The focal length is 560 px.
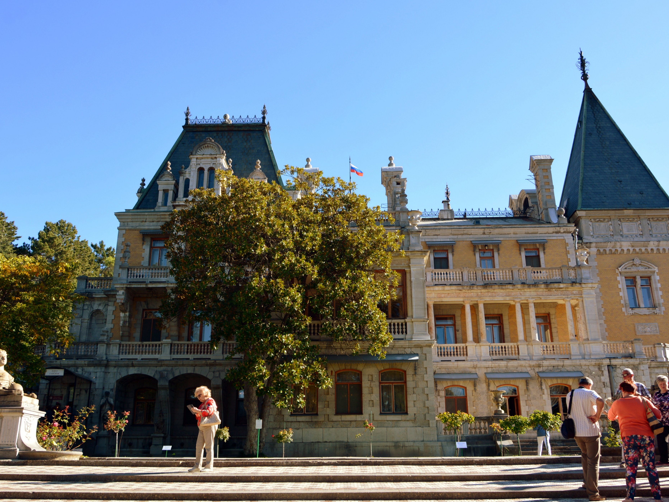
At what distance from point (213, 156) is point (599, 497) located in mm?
27422

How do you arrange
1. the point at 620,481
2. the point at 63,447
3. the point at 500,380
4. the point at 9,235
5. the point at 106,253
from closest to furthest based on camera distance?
the point at 620,481
the point at 63,447
the point at 500,380
the point at 9,235
the point at 106,253

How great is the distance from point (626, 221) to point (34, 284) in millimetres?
35530

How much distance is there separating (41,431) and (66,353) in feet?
39.0

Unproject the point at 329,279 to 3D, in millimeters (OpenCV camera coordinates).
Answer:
(-207, 1192, 23738)

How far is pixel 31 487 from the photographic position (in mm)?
11629

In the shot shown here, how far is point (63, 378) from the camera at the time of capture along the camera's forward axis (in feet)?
101

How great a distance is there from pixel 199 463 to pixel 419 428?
14338 millimetres

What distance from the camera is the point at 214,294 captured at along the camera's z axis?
24219mm

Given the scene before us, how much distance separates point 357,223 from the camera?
25.6 meters

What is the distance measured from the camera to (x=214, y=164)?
107 ft

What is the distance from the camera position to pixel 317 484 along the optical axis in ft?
40.7

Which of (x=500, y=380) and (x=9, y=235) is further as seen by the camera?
(x=9, y=235)

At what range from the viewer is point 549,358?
31314 mm

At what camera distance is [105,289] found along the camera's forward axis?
3198 centimetres

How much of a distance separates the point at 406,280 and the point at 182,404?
14.0m

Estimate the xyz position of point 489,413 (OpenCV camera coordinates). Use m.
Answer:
(8.47, 8.89, 30.62)

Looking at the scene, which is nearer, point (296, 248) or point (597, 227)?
point (296, 248)

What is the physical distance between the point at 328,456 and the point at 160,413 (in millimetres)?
9530

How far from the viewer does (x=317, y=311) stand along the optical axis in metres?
23.9

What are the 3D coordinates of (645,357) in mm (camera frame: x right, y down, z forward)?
(17181, 5873, 30847)

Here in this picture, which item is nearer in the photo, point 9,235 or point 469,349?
point 469,349

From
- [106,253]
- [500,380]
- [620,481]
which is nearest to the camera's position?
[620,481]
